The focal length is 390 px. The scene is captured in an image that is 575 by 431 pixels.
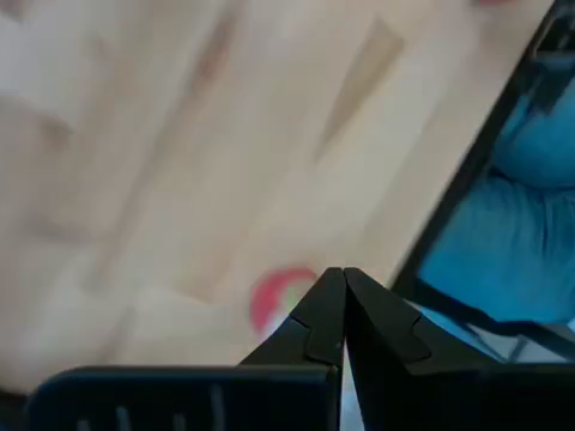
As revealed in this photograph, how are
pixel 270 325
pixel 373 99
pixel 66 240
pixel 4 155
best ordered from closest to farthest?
pixel 4 155
pixel 66 240
pixel 373 99
pixel 270 325

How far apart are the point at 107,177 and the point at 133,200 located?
0.02 meters

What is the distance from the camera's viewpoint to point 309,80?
26.9 cm

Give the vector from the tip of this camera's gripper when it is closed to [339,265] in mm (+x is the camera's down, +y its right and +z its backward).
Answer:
(21, 27, -209)

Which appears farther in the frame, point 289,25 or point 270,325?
point 270,325

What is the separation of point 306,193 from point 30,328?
0.689 ft

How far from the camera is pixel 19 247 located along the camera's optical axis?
0.25 m

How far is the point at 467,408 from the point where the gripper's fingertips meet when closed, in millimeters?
70

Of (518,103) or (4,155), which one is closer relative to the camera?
(4,155)

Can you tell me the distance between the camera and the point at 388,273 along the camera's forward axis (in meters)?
0.33

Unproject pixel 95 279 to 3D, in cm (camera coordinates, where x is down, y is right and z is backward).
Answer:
(4.4, -13.0, -27.0)

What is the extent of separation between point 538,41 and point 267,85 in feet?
0.75

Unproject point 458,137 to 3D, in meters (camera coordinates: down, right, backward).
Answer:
(-0.065, 0.141, -0.313)

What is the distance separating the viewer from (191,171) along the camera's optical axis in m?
0.27

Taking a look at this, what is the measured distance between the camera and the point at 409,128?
29.9 cm

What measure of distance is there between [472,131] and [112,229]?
0.29 m

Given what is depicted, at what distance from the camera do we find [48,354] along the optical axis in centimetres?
27.6

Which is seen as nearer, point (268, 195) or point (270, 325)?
point (268, 195)

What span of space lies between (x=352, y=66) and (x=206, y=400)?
27.4 centimetres

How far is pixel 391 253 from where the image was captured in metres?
0.33

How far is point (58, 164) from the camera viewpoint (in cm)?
24.5

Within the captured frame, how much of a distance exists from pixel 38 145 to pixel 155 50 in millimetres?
90

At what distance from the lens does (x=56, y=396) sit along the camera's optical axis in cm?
3.6

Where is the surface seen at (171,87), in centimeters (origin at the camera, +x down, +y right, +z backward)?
(-8.0, -7.2, -24.9)

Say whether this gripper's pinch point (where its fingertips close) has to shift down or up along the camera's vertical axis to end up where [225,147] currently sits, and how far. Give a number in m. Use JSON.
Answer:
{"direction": "up", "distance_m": 0.066}

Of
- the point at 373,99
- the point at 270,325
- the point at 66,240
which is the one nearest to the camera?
the point at 66,240

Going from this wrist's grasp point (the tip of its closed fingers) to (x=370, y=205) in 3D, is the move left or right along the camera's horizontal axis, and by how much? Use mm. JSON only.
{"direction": "right", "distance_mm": 51}
